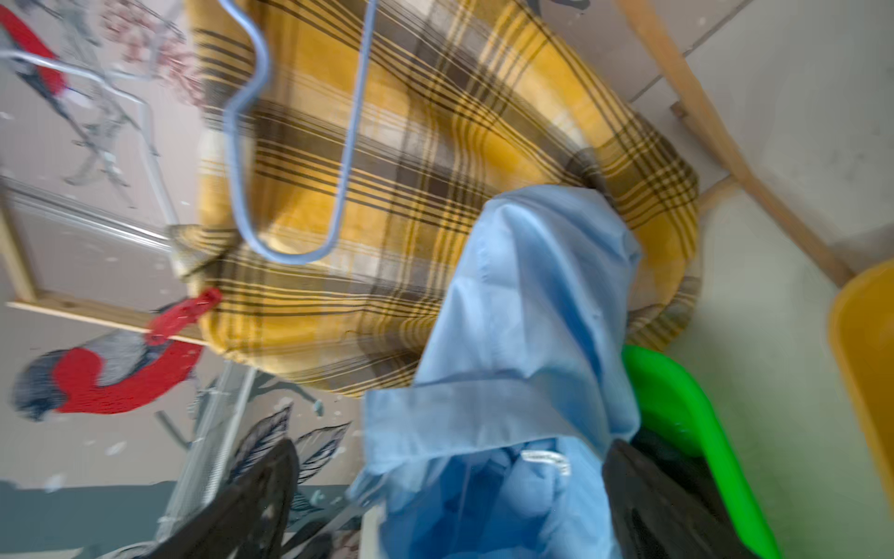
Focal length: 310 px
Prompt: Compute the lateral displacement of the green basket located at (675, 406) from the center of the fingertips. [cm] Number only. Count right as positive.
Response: 18.9

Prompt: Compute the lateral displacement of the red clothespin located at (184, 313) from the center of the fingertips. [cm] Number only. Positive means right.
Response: -21.8

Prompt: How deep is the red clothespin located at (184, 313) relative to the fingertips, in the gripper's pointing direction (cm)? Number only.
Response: 15.2

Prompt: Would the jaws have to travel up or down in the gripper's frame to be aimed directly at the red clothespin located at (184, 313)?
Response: down

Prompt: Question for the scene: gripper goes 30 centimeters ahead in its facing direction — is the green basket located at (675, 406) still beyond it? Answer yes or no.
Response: No.

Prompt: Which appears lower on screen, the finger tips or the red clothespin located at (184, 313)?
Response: The finger tips.

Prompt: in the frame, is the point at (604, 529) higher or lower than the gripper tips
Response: Lower.

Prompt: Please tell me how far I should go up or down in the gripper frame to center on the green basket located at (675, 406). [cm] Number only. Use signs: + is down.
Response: 12.1

